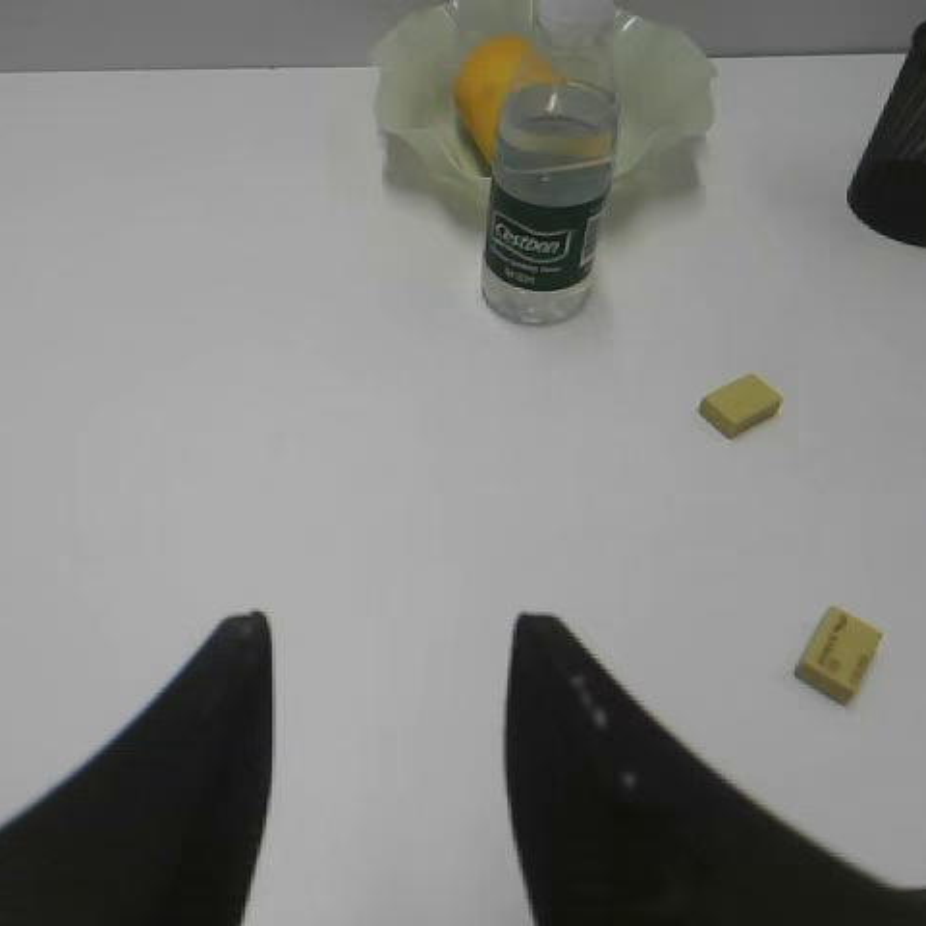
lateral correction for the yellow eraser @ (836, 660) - right
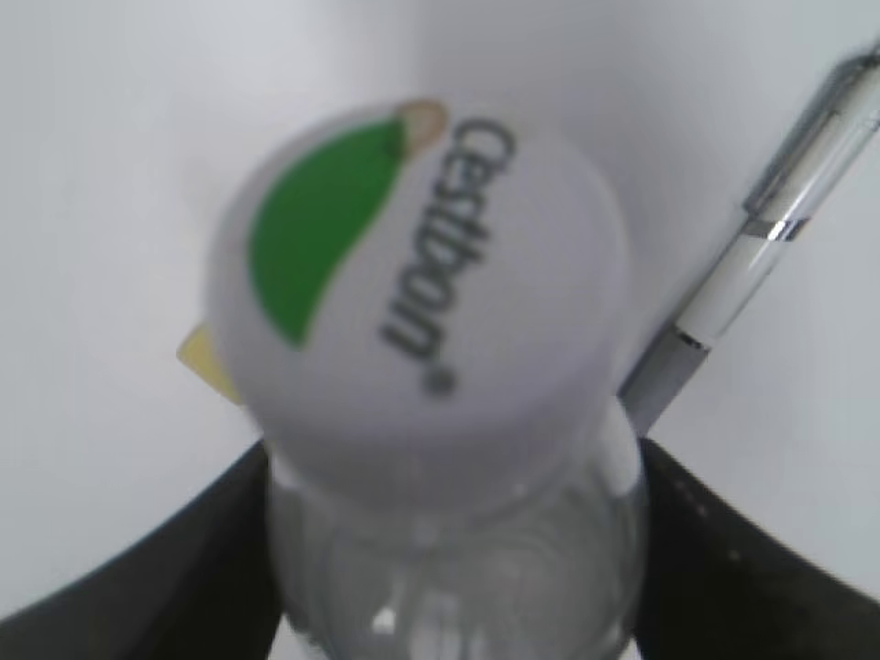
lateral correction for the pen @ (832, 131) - right
